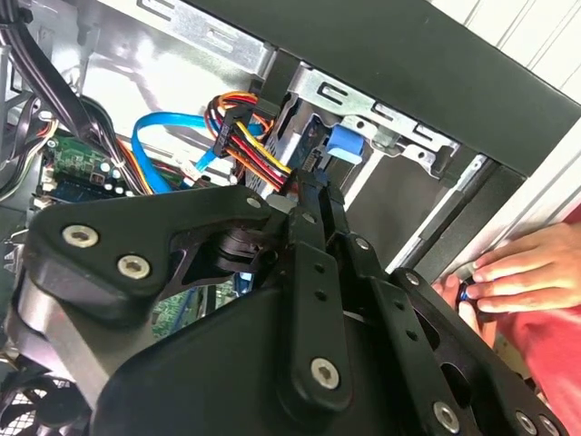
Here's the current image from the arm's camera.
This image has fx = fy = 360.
[request] How much distance separates the camera from the spot at <121, 120> in cm?
[reply] ~30 centimeters
[request] Who's farther from the camera here, the spot at <517, 343> or the blue bracket seen at <345, 146>?
[reply] The spot at <517, 343>
[request] Please tell me the depth of the spot at <578, 163> as seen from the camera. (Unit: cm)
[reply] ~38 centimeters
[request] depth of the spot at <178, 80>
(Unit: cm)
[reply] ~29 centimeters
[request] Is the spot at <441, 48> in front of the spot at <241, 208>, as seen from the camera?
[reply] No
[request] How far is it from the spot at <441, 48> over to the blue bracket seen at <345, 146> in cm?
[reply] ~6 centimeters
[request] The spot at <496, 93> — depth in cm?
[reply] ~14 centimeters
